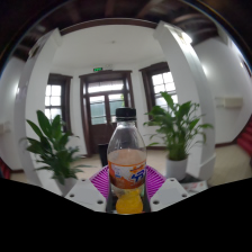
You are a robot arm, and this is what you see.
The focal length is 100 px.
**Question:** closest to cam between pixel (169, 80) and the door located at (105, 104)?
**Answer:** pixel (169, 80)

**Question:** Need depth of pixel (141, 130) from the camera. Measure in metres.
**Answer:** 3.479

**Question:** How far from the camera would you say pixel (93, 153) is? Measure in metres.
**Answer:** 3.568

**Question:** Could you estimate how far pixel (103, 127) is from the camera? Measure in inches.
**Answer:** 143.2

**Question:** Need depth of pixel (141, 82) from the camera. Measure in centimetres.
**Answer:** 340.7

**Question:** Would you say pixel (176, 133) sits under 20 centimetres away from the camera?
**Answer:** no

